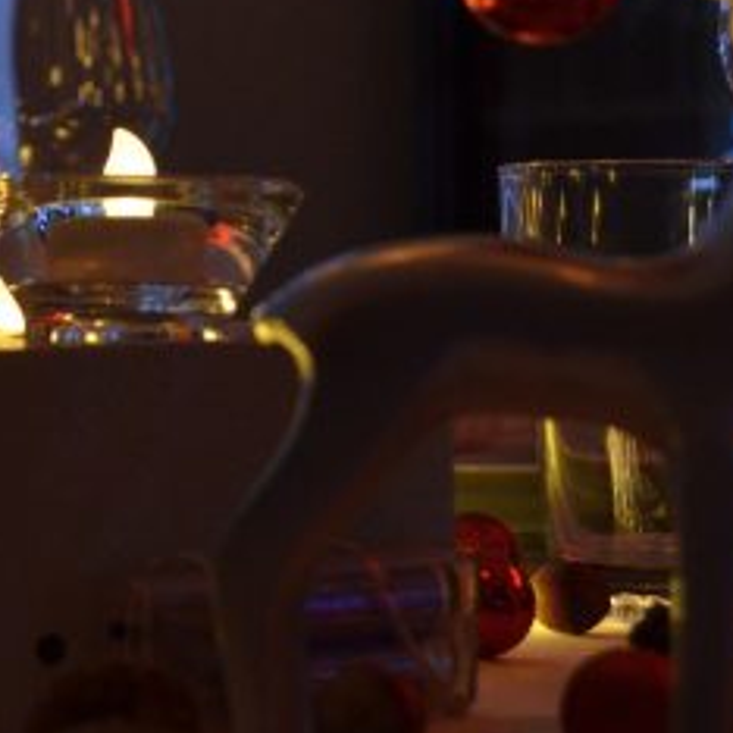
[request] Give me the depth of the drinking glass @ <61, 45>.
[reply] About 1239 mm.
[request] For the log: distance between the short tumbler glass @ <587, 449> and the drinking glass @ <61, 45>?
[reply] It comes to 397 mm.
[request] Could you estimate how far the surface at <83, 1> is from the camera?
[reply] Estimated at 1251 mm.
[request] please estimate depth for the short tumbler glass @ <587, 449>
[reply] Approximately 876 mm.
[request] From where this photo was taken, how far away is the silver reindeer figurine?
[reply] Approximately 609 mm.
[request] How far do you reckon the silver reindeer figurine @ <631, 317> is from the surface at <10, 104>?
[reply] They're about 638 mm apart.
